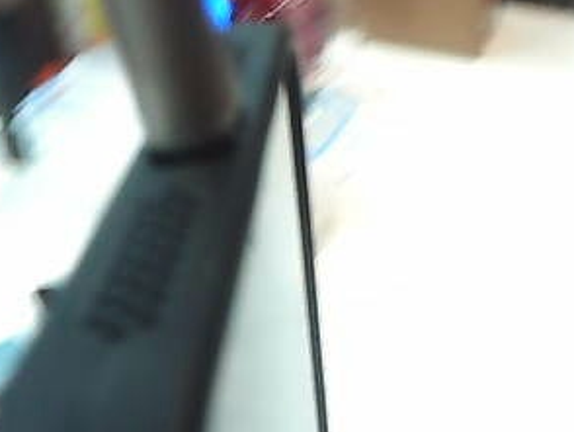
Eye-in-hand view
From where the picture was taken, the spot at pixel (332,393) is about 67.3 cm away.
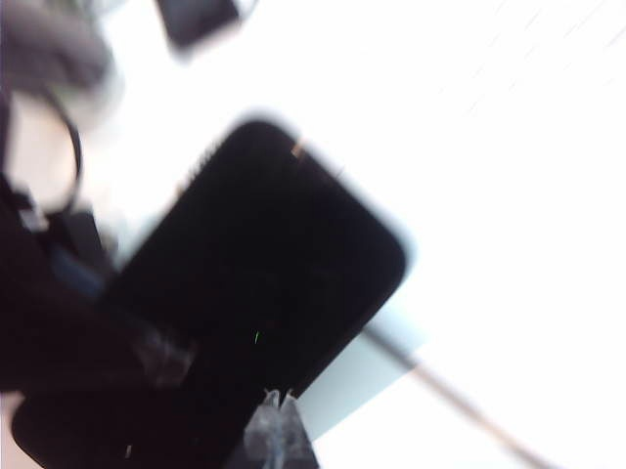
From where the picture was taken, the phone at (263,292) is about 21.5 cm away.
